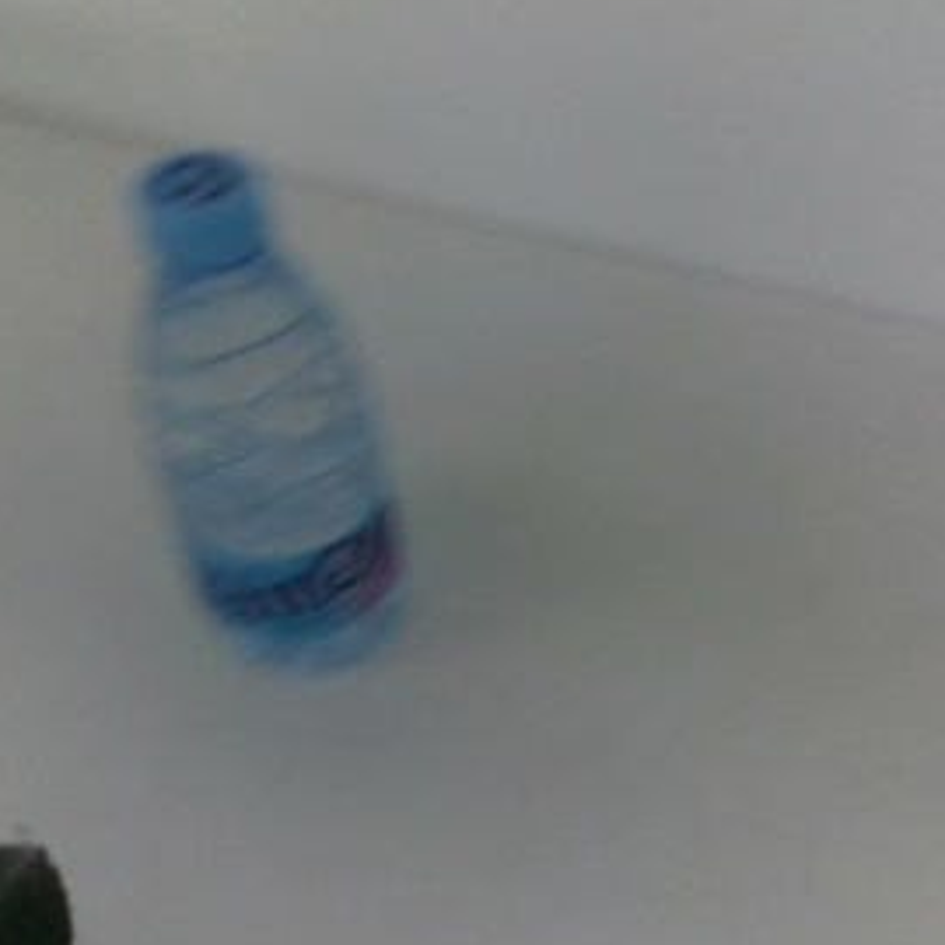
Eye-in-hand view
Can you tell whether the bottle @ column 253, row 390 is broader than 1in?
Yep
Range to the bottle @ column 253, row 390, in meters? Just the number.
0.410
